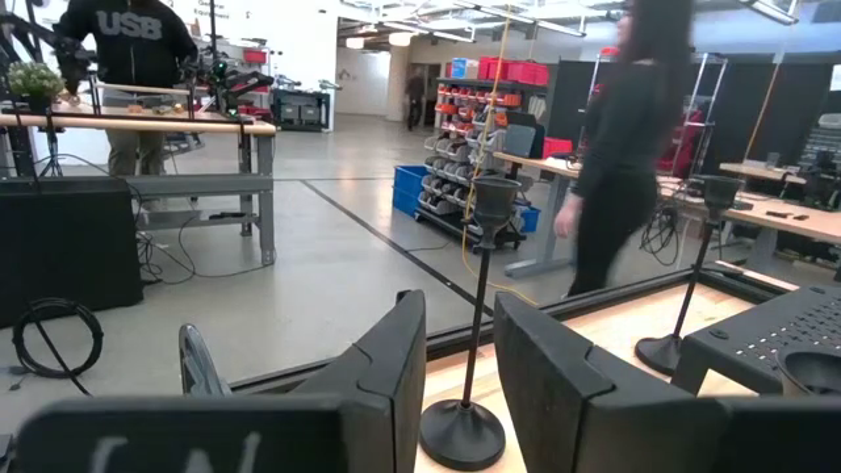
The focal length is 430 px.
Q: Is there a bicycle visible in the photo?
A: No, there is no bicycle visible in the photo.
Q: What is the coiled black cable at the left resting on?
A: The coiled black cable is resting on the grey floor.
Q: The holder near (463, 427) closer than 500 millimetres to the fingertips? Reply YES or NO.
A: YES
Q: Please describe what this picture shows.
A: The picture shows a workshop-like room seen past dark gripper jaws, with two black stands with round bases in the foreground, and workbenches, shelves of bins and several people beyond.
